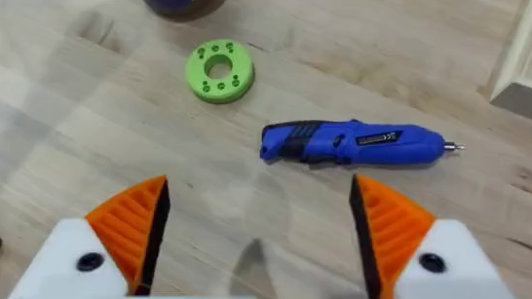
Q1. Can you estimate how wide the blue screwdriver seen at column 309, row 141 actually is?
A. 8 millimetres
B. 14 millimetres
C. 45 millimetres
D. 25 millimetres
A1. C. 45 millimetres

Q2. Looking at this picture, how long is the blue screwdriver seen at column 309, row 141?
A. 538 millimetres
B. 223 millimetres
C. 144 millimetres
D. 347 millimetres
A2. B. 223 millimetres

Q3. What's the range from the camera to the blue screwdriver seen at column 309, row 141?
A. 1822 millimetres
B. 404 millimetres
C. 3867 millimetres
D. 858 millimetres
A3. B. 404 millimetres

